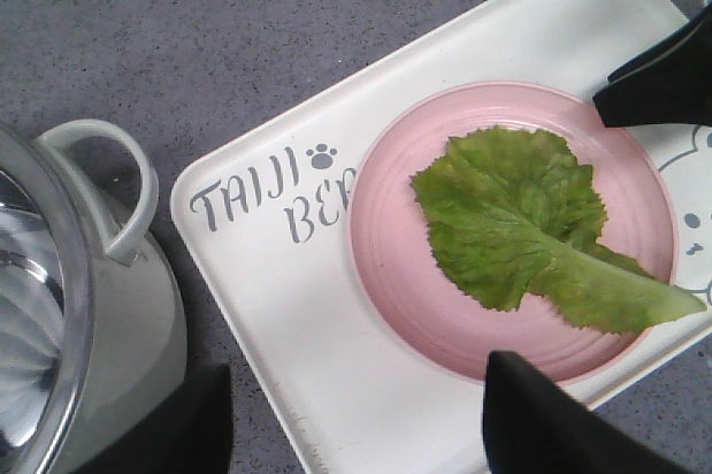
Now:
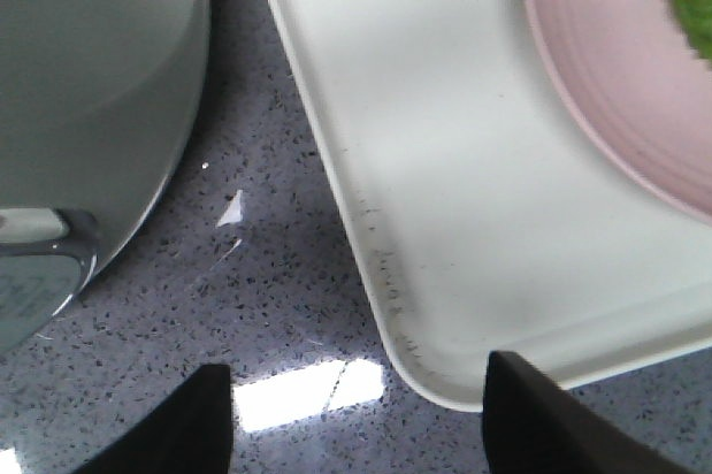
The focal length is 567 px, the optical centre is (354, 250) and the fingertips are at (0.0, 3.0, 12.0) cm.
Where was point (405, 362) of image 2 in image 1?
out of view
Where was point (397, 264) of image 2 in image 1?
[324, 450]
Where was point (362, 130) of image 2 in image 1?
[286, 368]
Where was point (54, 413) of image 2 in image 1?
out of view
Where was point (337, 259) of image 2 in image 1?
[285, 456]
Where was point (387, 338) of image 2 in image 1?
out of view
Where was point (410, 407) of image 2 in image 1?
out of view
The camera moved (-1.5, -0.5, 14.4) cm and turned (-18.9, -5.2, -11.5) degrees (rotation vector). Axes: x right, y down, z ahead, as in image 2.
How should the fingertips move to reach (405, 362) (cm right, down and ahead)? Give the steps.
In image 1: out of view, so can't triangulate
Depth by eye: about 21.8 cm
Right of the camera = (x - centre x) * depth / focal length = (405 - 354) * 21.8 / 567 = 2.0 cm
Down from the camera = (y - centre y) * depth / focal length = (362 - 250) * 21.8 / 567 = 4.3 cm
From the fingertips = (right, down, depth) - fingertips = (2.0, 4.3, 21.8) - (0.0, 3.0, 12.0) = (2.0, 1.3, 9.8) cm
Between the fingers? no
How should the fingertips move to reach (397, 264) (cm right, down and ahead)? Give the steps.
In image 1: (324, 450)
Lens distortion: small
With the camera's turn undone = (324, 450) rotated by (18.9, 5.2, 11.5) degrees = (357, 252)
Shift in x = 357 - 397 = -40 px
Pixels from centre = 357 - 354 = 3 px
Depth = (focal length * move right - pixels from centre * move ahead) / shift = (567 * (-1.5) - 3 * 14.4) / (-40) = (-850.5 - 43.2) / (-40) = -893.7 / (-40) = 22.3 cm
Right of the camera = (x - centre x) * depth / focal length = (397 - 354) * 22.3 / 567 = 1.7 cm
Down from the camera = (y - centre y) * depth / focal length = (264 - 250) * 22.3 / 567 = 0.6 cm
From the fingertips = (right, down, depth) - fingertips = (1.7, 0.6, 22.3) - (0.0, 3.0, 12.0) = (1.7, -2.4, 10.3) cm
Between the fingers? no
